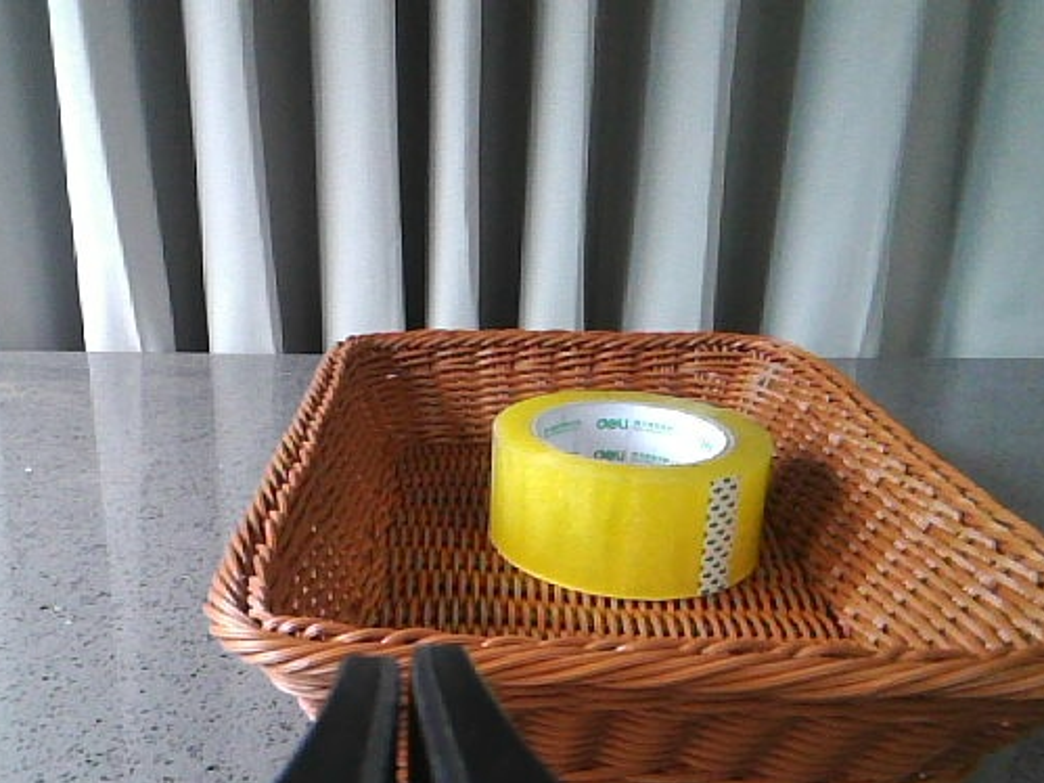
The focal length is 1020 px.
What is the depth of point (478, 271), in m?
0.766
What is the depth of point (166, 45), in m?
0.737
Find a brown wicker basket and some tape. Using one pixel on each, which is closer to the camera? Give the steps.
Brown wicker basket: pixel (911, 627), depth: about 33.8 cm
Tape: pixel (626, 493), depth: about 37.1 cm
Depths: 33.8 < 37.1
Closer to the camera: brown wicker basket
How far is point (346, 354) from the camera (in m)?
0.518
